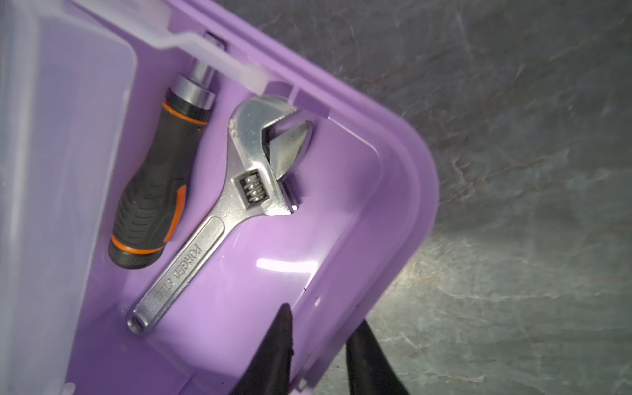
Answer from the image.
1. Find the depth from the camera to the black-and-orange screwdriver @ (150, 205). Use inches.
Looks like 4.9 in.
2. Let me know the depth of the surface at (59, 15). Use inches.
The depth is 3.2 in.
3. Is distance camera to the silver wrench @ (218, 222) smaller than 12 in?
Yes
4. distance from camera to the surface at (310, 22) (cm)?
The camera is 12.0 cm from the surface at (310, 22).
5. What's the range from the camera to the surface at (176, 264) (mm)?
About 157 mm.
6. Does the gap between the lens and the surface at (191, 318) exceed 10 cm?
Yes
